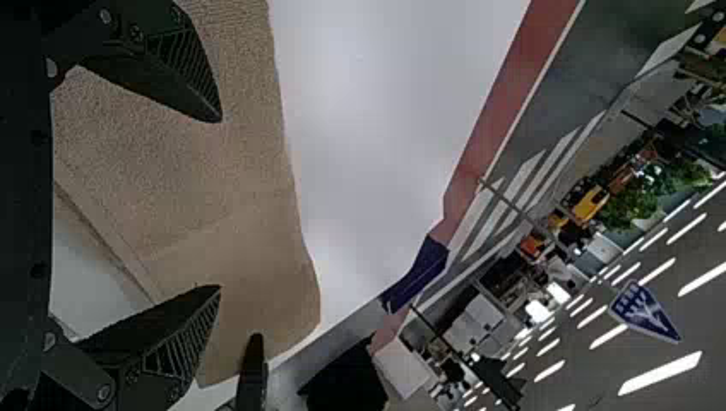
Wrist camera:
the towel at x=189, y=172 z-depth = 0.29 m.
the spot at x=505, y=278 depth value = 8.68 m.
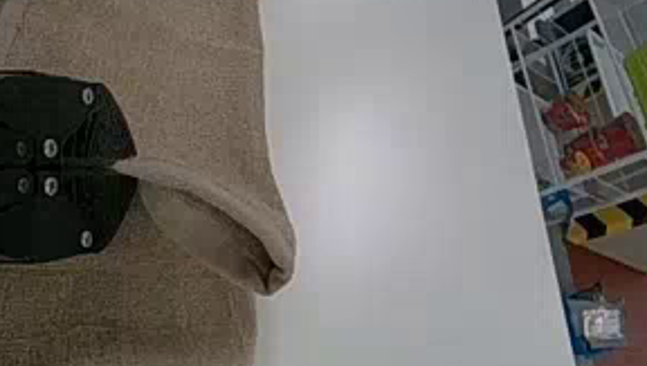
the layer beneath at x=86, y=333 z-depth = 0.22 m.
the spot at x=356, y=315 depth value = 0.35 m.
